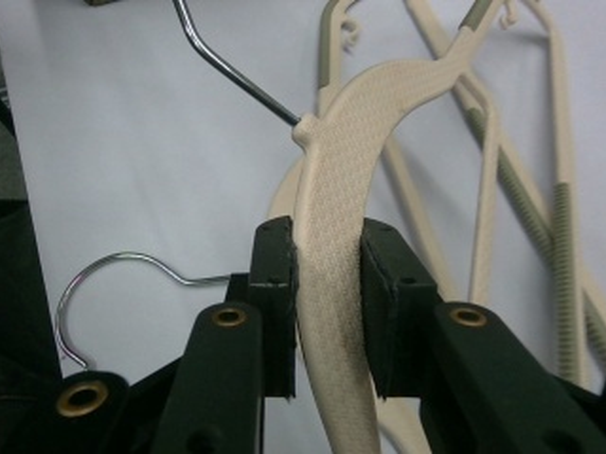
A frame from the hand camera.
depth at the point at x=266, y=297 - 7.1 cm.
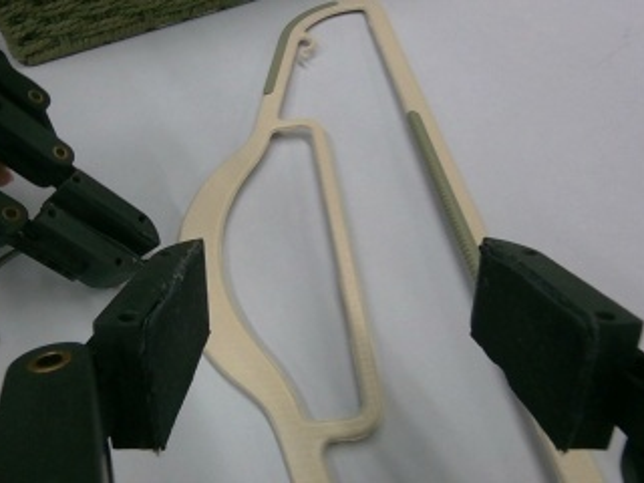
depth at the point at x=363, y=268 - 17.9 cm.
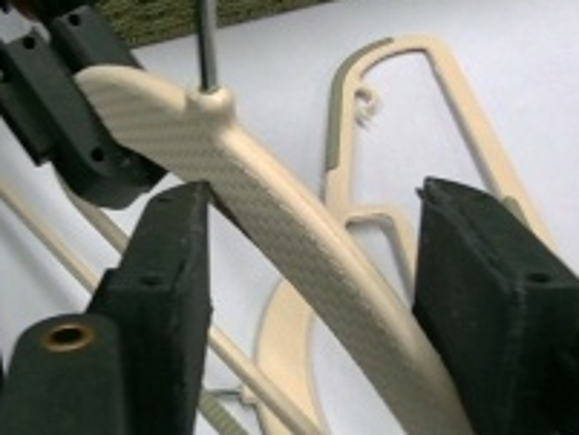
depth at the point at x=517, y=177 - 29.7 cm.
